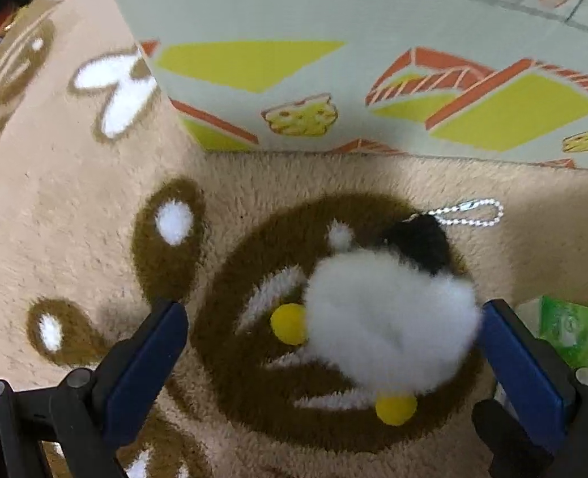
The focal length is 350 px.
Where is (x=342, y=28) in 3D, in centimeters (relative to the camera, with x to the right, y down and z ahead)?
(1.1, -5.4, 7.7)

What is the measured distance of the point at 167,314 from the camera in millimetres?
102

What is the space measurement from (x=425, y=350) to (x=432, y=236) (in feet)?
0.135

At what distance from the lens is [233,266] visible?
14.5cm

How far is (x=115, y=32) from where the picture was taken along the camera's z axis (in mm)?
191

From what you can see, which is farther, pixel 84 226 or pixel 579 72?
pixel 84 226

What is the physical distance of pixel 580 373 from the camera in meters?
0.059

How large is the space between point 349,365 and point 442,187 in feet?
0.286

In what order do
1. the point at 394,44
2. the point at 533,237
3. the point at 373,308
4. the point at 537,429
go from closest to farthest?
1. the point at 537,429
2. the point at 394,44
3. the point at 373,308
4. the point at 533,237

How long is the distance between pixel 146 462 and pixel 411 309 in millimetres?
141

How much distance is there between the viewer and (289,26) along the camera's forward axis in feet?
0.256

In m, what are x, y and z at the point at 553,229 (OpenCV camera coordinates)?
(0.125, -0.001, 0.135)

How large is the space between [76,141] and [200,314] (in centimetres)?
12.4

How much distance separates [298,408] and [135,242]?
10.1cm

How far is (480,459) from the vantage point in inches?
4.63

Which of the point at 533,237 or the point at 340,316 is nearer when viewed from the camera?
the point at 340,316

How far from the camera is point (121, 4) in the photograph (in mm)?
69

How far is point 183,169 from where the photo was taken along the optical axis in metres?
0.154

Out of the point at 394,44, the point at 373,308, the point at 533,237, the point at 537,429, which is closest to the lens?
the point at 537,429

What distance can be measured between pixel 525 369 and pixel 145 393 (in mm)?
99

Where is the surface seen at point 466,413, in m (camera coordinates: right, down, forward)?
(0.070, 0.077, 0.122)

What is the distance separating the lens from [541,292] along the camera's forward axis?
130 mm

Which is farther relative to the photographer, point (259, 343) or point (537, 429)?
point (259, 343)
